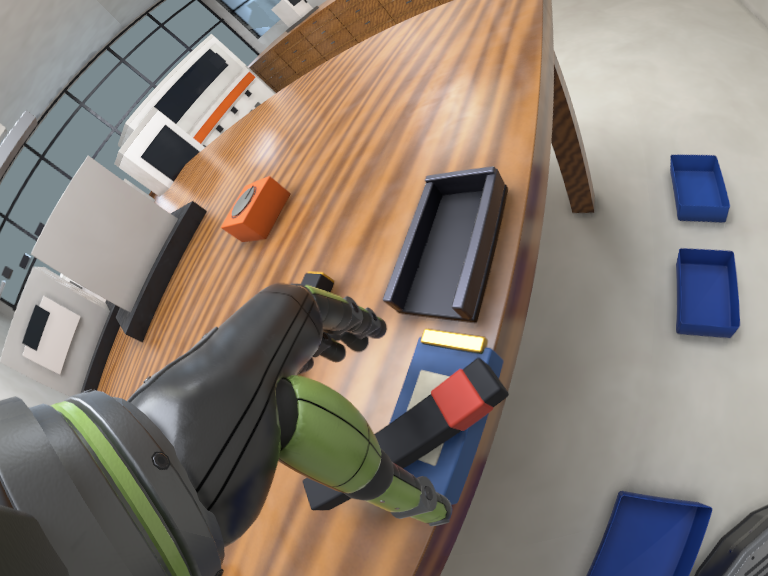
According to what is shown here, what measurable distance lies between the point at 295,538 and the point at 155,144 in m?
2.662

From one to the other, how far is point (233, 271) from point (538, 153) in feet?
1.734

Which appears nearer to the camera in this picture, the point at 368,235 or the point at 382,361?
the point at 382,361

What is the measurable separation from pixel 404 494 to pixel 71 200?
1067 mm

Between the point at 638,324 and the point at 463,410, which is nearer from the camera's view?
the point at 463,410

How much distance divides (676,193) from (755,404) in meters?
0.743

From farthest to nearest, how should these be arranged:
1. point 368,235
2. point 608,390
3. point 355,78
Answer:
point 608,390 > point 355,78 > point 368,235

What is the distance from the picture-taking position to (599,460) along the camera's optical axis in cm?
75.7

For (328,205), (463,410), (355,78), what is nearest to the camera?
(463,410)

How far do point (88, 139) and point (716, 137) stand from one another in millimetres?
6576

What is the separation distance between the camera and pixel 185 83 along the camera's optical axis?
9.631ft

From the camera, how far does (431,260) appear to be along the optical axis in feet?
1.029

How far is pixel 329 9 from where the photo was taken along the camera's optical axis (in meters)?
3.076

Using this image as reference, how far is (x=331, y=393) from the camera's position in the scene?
10.2cm

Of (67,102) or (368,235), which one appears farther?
(67,102)

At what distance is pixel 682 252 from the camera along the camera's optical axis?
78.7cm

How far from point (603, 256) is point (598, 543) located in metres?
0.918

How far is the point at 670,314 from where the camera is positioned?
80.1 centimetres

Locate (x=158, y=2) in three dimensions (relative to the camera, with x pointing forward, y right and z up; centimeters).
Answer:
(366.6, -401.6, 508.4)

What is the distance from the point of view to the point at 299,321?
0.119 m

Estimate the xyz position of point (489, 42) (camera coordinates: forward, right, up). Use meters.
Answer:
(0.474, 0.184, 0.427)

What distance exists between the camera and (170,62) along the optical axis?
4218 mm

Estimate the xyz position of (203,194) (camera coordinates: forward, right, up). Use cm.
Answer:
(111.4, -66.2, 34.3)
